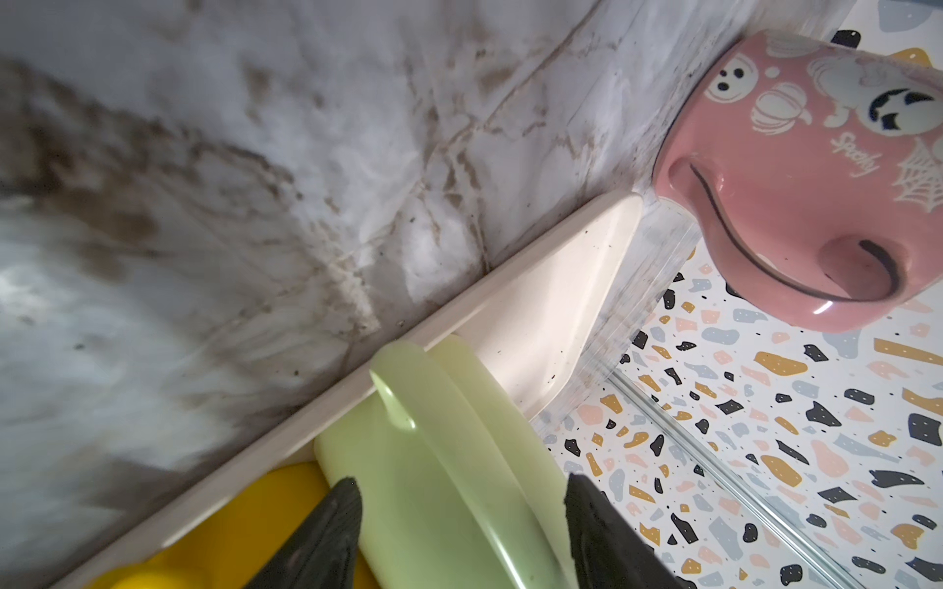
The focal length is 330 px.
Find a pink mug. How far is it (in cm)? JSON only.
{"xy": [800, 158], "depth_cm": 14.1}
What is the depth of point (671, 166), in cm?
18.0
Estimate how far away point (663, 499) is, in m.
0.749
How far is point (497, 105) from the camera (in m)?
0.095
